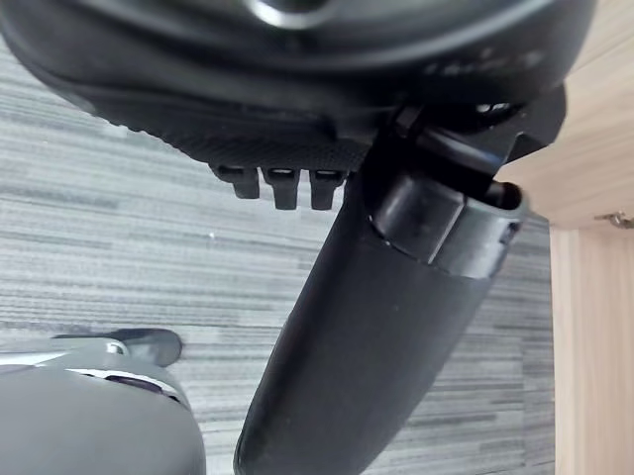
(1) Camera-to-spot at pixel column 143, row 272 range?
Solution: The spot at pixel column 143, row 272 sits about 50.5 cm away.
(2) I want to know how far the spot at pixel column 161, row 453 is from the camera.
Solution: 12.7 cm, roughly.
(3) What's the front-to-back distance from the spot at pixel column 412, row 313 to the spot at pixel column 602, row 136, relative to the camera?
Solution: The gap is 46.2 cm.
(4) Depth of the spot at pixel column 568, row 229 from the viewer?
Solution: Looks like 83.8 cm.
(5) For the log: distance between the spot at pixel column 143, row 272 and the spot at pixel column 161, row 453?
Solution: Around 45.3 cm.
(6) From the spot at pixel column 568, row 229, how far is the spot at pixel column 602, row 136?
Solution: Looks like 40.4 cm.
